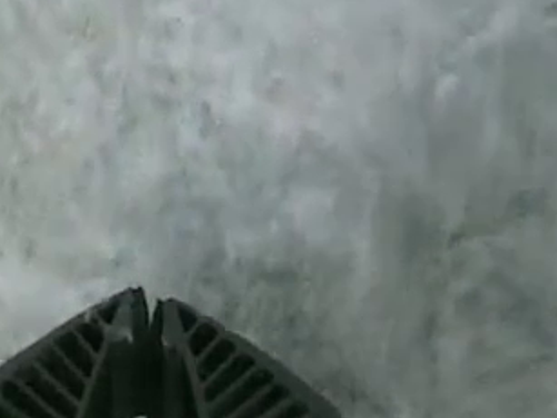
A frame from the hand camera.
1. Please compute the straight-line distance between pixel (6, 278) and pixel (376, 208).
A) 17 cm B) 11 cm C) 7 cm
C
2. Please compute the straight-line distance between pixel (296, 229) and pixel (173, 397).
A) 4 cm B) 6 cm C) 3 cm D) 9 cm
A
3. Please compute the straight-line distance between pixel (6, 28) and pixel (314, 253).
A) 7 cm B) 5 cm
A
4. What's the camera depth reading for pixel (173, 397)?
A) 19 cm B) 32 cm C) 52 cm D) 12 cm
D
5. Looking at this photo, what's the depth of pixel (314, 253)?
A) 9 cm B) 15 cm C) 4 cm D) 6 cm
B
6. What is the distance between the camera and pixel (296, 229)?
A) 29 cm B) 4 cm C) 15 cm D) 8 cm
C
